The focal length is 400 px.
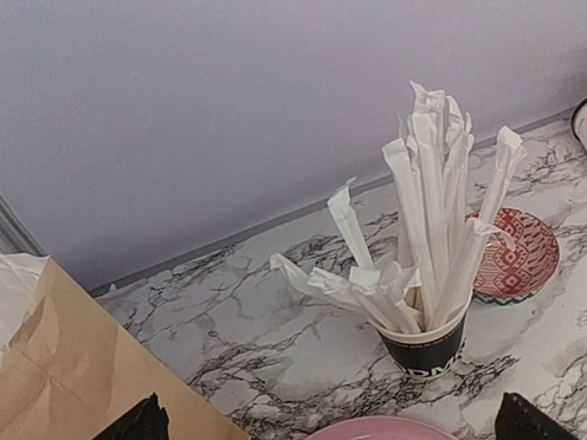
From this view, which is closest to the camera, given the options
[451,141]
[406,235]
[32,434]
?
[32,434]

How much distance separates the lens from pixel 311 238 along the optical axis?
537 millimetres

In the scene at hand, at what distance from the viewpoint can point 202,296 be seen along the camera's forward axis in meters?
0.524

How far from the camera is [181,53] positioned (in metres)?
0.450

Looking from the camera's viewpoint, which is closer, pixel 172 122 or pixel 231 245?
pixel 172 122

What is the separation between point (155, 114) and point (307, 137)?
20.8 centimetres

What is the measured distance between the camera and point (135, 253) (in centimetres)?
61.0

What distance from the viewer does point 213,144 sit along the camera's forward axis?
0.528m

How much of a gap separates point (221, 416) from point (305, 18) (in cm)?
44.3

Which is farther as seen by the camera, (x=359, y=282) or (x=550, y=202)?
(x=550, y=202)

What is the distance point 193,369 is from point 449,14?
559 millimetres

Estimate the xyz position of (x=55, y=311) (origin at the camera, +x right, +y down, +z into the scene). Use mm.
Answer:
(-123, 46, 177)

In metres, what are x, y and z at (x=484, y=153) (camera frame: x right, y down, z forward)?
(0.287, -0.102, 0.550)

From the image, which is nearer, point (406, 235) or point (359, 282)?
point (359, 282)

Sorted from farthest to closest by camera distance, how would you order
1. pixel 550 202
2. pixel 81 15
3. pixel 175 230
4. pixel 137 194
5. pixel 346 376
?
1. pixel 175 230
2. pixel 137 194
3. pixel 550 202
4. pixel 81 15
5. pixel 346 376

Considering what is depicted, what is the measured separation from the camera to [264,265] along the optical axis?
0.529 m

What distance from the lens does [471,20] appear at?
47.1cm

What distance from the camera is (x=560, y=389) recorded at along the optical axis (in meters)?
0.277

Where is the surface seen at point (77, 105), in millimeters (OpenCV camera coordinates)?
(-286, -148, 461)

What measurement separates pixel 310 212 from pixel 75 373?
431mm

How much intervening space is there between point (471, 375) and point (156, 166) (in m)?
0.463

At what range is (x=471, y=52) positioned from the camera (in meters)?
0.500

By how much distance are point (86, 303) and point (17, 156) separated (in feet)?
1.372
